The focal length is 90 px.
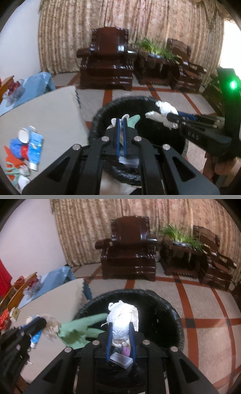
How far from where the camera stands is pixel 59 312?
36.6cm

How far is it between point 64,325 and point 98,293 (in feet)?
3.648

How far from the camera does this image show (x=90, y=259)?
7.215 ft

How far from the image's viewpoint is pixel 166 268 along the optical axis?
1323mm

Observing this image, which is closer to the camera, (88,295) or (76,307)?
(76,307)

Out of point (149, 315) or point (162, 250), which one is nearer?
point (149, 315)

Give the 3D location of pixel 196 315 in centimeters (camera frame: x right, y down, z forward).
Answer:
(82.2, 19.0, 74.4)

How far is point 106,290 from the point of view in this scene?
1.274 m

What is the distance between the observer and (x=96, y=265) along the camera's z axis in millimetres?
2054

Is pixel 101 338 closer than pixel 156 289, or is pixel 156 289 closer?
pixel 101 338

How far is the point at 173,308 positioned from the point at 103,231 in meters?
2.136

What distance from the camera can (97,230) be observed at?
166.3 centimetres

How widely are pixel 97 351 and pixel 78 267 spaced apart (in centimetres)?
263.2

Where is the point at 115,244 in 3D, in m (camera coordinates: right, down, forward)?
(-0.094, -0.976, 1.551)

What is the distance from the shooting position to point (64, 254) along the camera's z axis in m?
2.139

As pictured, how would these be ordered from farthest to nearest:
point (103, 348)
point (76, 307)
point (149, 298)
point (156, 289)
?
point (156, 289)
point (76, 307)
point (149, 298)
point (103, 348)

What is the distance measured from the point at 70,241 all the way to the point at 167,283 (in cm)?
246.6

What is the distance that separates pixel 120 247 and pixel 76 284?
1375 millimetres

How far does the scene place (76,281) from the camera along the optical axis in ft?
1.823

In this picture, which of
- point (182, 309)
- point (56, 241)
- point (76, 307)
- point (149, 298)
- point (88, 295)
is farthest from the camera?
point (56, 241)

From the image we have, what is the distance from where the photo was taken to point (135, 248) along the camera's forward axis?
1.522 meters

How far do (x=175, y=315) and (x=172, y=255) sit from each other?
126.6cm

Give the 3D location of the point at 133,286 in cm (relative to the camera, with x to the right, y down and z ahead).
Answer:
(17.2, -13.7, 124.5)
